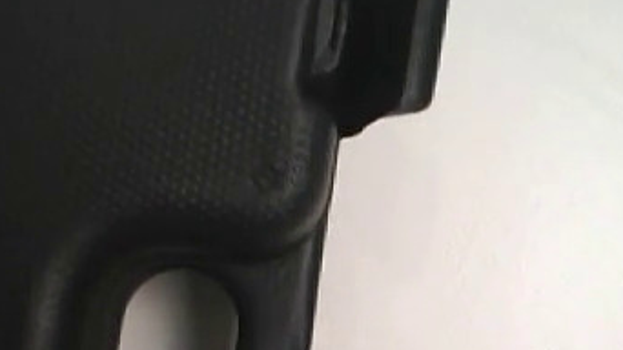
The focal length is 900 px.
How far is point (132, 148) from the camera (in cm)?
15.0
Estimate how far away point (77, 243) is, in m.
0.151
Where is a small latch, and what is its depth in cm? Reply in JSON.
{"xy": [381, 35], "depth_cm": 15.5}
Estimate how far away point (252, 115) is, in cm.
14.9
